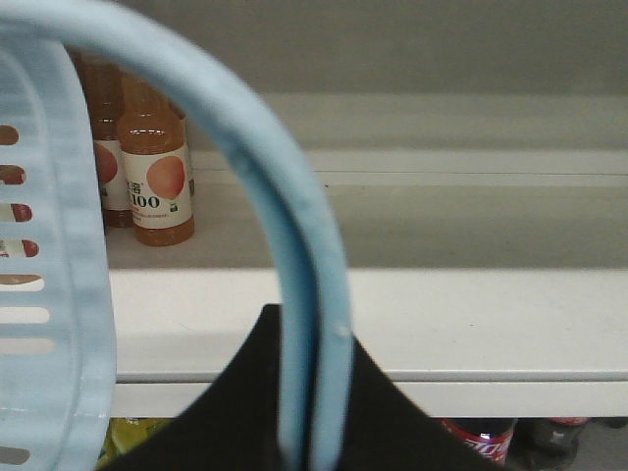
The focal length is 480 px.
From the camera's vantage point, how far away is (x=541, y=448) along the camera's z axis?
1.965 ft

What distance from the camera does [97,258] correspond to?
0.758 feet

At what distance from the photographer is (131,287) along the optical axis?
428 millimetres

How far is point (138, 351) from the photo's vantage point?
0.36 m

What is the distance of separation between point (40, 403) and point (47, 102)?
13.6 cm

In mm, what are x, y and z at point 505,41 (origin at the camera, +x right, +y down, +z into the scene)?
(245, -207, 585)

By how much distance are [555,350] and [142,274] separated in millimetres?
353

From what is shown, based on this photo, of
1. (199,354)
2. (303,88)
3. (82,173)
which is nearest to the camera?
(82,173)

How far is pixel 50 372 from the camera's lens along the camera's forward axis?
231 mm

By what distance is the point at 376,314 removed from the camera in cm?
40.1

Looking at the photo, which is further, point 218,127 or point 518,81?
point 518,81

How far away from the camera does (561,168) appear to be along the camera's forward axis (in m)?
0.66

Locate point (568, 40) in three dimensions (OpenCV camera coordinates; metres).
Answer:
(0.320, -0.208, 0.583)

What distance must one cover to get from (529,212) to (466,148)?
134mm

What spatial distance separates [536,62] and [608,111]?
0.12m

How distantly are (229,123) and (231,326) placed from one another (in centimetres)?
32.9

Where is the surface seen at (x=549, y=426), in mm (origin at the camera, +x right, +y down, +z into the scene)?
(299, 256, 585)

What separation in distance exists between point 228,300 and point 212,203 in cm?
17.0

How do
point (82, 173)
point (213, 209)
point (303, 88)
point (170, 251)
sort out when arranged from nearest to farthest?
point (82, 173)
point (170, 251)
point (213, 209)
point (303, 88)

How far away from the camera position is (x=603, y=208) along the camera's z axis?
0.58m

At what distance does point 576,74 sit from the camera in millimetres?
603

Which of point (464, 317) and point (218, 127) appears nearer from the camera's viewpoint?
point (218, 127)

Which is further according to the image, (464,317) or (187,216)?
(187,216)
